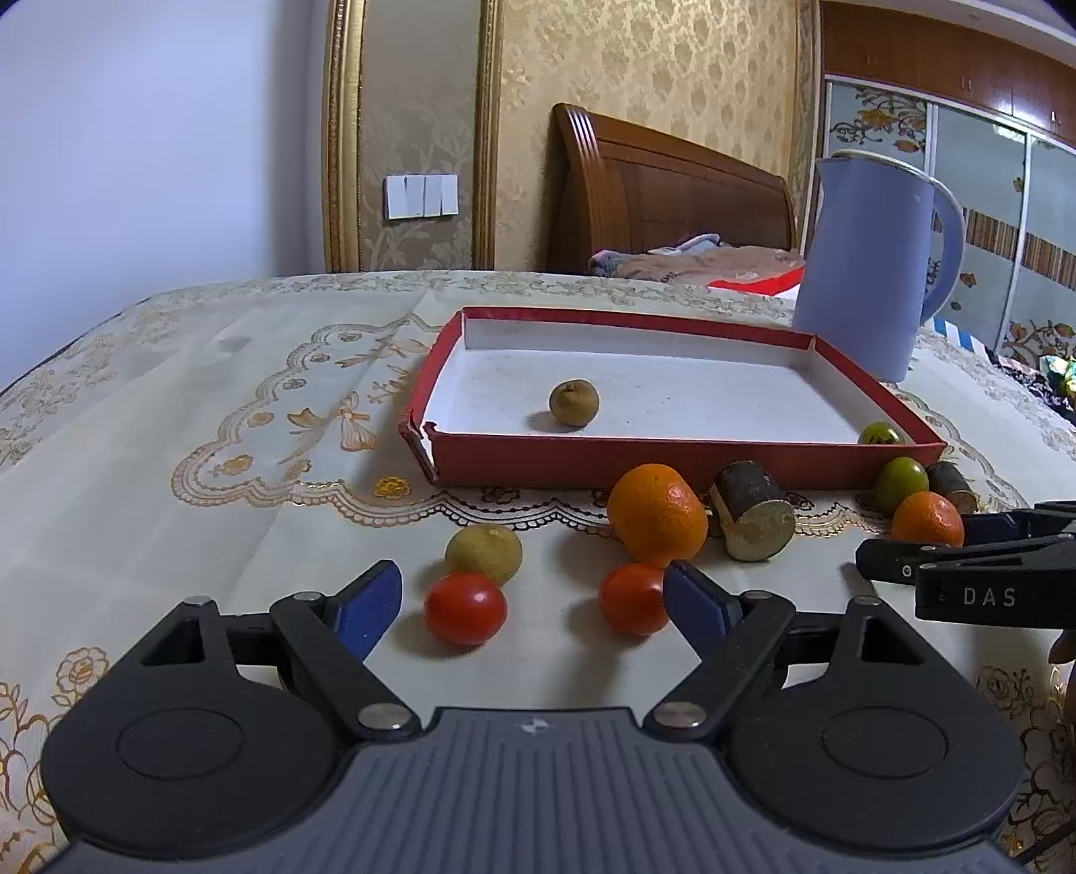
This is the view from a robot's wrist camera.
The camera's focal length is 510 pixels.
Vertical direction in the photo, the wooden bed headboard at (640,189) to the shallow red-rimmed cardboard tray at (700,405): down.
If the robot picked up the red tomato at (465,608), it would carry it to the shallow red-rimmed cardboard tray at (700,405) by moving it to the right in the frame.
The horizontal direction the red tomato at (465,608) must move in the image to reach the wooden bed headboard at (640,189) is right.
Sliding the wooden bed headboard at (640,189) over to the red tomato at (465,608) would move it in the image in this vertical direction: down.
In terms of distance from the viewer, the wooden bed headboard at (640,189) is, compared with the shallow red-rimmed cardboard tray at (700,405), farther.
